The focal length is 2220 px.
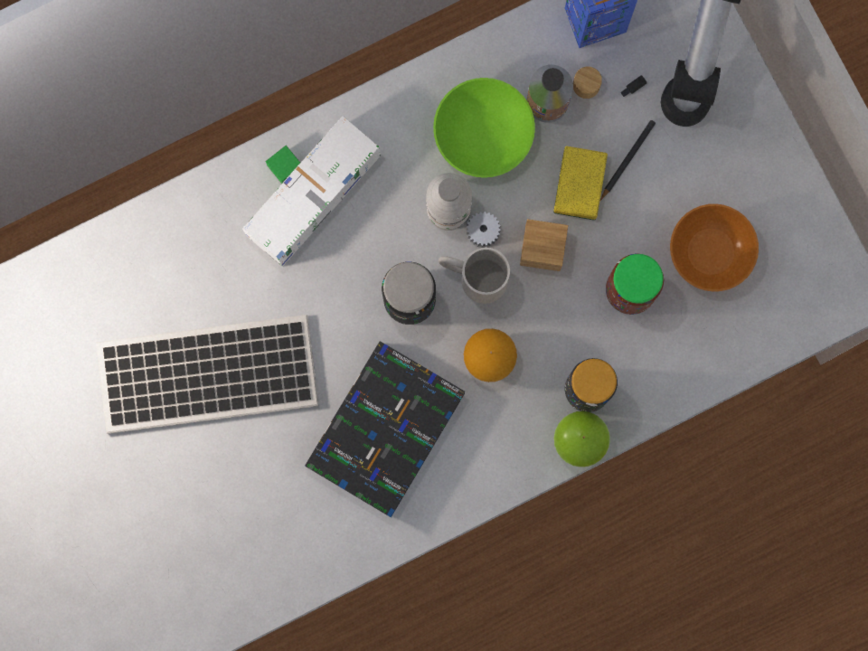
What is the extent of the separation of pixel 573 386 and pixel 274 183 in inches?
21.02

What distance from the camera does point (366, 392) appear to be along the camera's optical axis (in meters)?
3.104

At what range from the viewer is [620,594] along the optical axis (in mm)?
3985

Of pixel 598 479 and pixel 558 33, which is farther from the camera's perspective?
pixel 598 479

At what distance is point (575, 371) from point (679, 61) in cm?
44.9

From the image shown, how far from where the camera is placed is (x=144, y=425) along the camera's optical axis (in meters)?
3.118

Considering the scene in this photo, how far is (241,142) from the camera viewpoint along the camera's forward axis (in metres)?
4.080

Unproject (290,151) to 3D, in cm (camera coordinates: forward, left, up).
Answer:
(313.9, 20.3, 24.6)

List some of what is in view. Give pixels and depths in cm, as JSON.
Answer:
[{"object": "pencil", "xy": [628, 158], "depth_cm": 316.7}]

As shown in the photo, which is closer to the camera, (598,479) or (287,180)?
(287,180)

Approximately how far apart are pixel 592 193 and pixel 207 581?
30.37 inches

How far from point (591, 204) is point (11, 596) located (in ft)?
3.230

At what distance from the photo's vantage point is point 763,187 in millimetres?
3170

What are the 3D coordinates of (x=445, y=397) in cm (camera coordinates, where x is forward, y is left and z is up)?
(310.3, -1.6, -10.1)

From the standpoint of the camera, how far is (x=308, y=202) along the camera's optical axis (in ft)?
10.174

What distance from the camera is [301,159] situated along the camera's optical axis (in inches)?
125.02

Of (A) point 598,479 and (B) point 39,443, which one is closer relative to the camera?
(B) point 39,443

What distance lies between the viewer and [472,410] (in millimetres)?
3134
